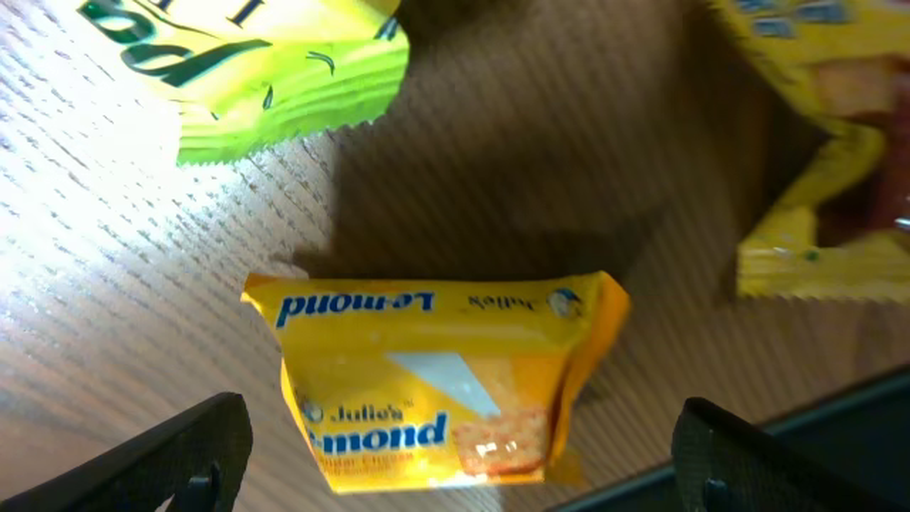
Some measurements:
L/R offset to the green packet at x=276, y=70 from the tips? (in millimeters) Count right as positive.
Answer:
-22
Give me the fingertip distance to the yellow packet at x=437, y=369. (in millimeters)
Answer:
14
